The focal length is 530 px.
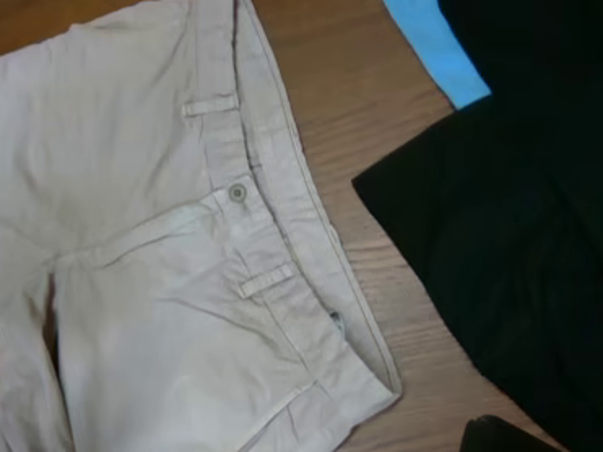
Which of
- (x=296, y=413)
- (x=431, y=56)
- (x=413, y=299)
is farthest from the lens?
(x=431, y=56)

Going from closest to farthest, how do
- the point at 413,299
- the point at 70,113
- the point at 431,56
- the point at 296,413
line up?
the point at 296,413, the point at 413,299, the point at 431,56, the point at 70,113

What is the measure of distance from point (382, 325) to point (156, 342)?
20.2 cm

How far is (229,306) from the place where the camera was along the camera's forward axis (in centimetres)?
46.7

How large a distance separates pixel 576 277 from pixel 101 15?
0.525m

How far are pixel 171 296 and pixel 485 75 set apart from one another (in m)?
0.332

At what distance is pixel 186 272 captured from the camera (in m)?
0.484

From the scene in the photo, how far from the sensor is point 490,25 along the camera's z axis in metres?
0.478

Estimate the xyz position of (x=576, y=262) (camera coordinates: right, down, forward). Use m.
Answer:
(0.195, 0.027, 0.414)

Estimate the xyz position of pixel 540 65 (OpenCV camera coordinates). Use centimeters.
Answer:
(18.5, -12.6, 45.6)

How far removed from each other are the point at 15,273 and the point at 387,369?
383 mm

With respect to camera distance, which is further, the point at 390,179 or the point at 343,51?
the point at 343,51

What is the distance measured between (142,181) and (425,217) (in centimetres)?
26.8

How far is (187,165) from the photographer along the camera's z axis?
1.677 ft

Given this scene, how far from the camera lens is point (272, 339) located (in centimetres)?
44.7

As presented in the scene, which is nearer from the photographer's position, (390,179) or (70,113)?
(390,179)

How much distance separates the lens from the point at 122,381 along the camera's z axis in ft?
1.521

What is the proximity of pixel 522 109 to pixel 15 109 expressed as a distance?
20.07 inches

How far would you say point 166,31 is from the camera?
550 millimetres

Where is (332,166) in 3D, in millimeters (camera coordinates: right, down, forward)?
(25, -53, 487)

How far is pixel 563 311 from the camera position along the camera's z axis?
0.410 m

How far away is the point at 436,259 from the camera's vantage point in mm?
446

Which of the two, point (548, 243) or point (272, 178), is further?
point (272, 178)
